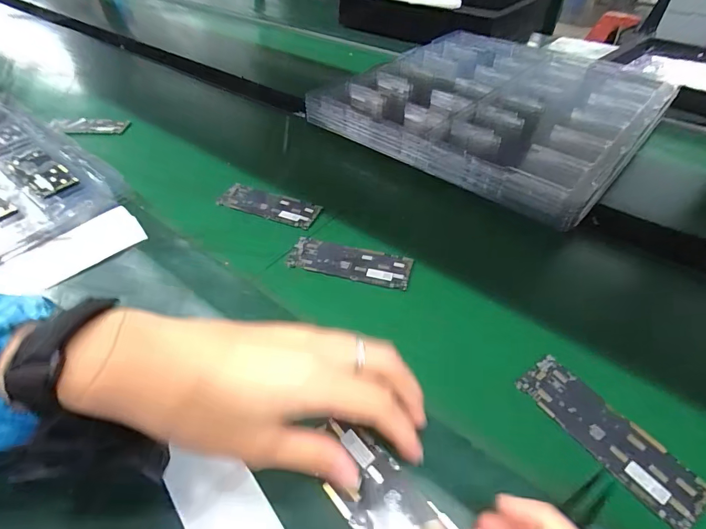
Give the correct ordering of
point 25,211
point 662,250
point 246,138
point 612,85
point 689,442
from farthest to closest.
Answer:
1. point 246,138
2. point 612,85
3. point 25,211
4. point 662,250
5. point 689,442

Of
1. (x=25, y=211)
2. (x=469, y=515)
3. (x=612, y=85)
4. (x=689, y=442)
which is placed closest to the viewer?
(x=469, y=515)

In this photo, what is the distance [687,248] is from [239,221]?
471mm

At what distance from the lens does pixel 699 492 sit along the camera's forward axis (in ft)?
0.816

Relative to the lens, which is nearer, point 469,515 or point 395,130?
point 469,515

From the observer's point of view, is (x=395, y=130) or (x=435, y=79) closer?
(x=395, y=130)

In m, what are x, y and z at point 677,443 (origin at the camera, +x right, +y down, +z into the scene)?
(0.230, 0.127, 0.277)

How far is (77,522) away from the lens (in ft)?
0.786

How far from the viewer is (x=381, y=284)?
381 mm

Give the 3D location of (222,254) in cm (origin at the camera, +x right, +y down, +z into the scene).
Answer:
(-13.5, -1.0, 40.3)

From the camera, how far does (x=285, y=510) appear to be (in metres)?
0.241

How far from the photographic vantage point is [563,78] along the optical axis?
61.6 centimetres

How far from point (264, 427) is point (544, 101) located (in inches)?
23.86

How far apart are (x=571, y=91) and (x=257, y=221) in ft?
1.664

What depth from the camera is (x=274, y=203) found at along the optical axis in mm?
469

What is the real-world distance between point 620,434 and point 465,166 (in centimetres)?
30.9

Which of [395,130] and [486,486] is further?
[395,130]

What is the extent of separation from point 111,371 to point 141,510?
111mm

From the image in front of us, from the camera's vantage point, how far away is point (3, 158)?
505 mm

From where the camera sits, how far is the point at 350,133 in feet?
1.863

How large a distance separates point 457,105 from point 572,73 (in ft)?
0.725

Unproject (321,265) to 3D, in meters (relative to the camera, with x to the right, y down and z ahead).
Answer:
(-0.032, 0.001, 0.397)

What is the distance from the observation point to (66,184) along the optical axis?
0.466m
